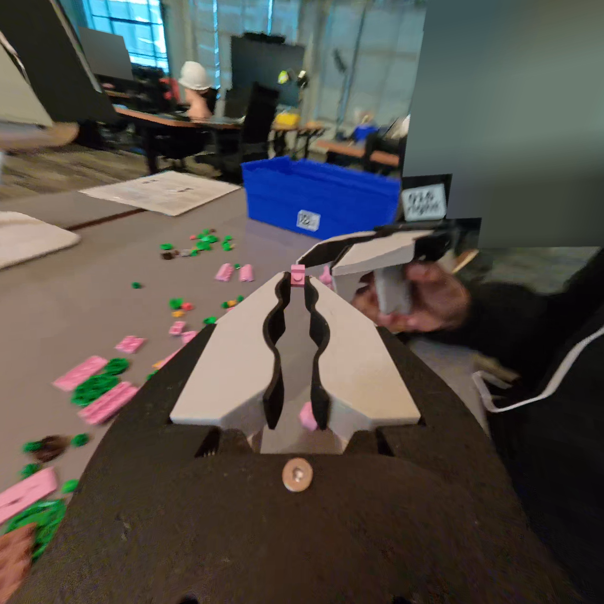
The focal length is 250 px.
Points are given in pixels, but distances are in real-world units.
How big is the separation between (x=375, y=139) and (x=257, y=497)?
5.738 ft

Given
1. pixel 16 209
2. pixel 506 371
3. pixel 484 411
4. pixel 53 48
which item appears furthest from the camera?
pixel 16 209

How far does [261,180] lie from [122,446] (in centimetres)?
48.7

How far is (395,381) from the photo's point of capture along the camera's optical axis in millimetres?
74

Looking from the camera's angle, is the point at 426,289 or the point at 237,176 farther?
the point at 237,176

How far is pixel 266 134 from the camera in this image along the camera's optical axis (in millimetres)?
2219

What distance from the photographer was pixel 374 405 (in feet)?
0.22

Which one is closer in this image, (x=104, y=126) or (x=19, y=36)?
(x=19, y=36)

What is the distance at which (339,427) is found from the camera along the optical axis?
0.07 metres

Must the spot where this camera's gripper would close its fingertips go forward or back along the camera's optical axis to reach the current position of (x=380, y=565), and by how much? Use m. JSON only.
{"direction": "back", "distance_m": 0.113}

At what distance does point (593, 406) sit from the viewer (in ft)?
0.55

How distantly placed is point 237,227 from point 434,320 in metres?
0.39

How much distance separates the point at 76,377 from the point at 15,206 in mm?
434

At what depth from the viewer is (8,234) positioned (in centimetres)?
35.0

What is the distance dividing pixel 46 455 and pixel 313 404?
0.19m

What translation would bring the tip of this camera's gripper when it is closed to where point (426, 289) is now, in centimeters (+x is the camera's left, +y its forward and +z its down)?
(-10.7, 6.5, 0.4)

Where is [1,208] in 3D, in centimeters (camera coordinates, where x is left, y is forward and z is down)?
(49.0, 41.3, -15.3)

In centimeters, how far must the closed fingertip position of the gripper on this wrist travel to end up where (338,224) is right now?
34.6

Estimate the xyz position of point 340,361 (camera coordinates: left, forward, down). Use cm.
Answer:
(-1.2, 8.1, 1.9)

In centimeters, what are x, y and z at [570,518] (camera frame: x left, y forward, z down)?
(-16.4, 15.5, 13.2)

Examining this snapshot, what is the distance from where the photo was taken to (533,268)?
97.41 inches

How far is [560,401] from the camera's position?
7.39 inches

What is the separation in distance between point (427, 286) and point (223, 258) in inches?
11.58

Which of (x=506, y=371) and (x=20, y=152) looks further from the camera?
(x=20, y=152)

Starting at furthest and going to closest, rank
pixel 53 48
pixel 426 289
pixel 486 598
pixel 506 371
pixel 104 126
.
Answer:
1. pixel 104 126
2. pixel 53 48
3. pixel 506 371
4. pixel 426 289
5. pixel 486 598

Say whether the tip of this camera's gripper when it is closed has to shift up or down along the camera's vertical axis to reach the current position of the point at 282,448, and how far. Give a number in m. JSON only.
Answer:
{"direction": "down", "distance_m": 0.122}

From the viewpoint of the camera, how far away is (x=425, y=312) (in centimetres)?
24.3
